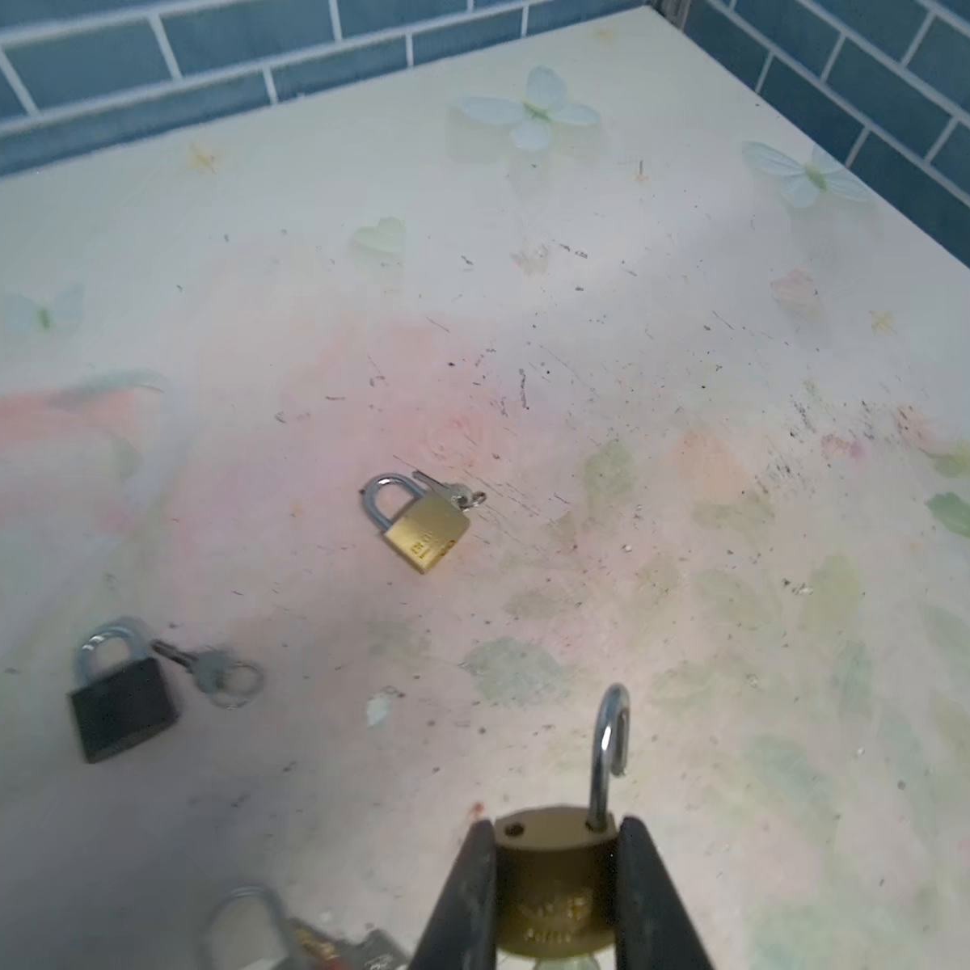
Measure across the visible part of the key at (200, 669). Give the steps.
True size ≈ 5.1 cm
Edges: (151, 647), (256, 694)
Apparent size = √((256 - 151)² + (694 - 647)²) = 115 px
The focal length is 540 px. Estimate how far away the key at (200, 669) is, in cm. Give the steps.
Distance from the camera = focal length × true size / apparent size = 540 × 5.1 / 115 = 23.9 cm
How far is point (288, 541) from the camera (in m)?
0.27
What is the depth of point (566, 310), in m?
0.36
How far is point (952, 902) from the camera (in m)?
0.25
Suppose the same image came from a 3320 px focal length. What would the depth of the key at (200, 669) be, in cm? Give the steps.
Distance from the camera = focal length × true size / apparent size = 3320 × 5.1 / 115 = 147.2 cm
